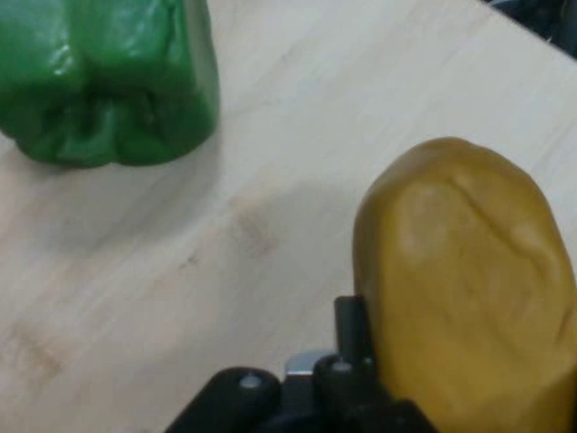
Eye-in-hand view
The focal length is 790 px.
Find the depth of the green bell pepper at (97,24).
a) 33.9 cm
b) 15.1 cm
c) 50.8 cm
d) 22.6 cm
d
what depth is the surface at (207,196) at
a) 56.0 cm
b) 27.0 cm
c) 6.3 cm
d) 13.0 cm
b
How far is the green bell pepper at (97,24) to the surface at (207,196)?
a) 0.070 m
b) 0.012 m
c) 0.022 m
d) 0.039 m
a
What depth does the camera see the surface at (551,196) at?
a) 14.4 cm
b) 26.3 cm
b
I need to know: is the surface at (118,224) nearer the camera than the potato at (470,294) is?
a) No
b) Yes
a
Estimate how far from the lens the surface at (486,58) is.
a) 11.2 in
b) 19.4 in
a
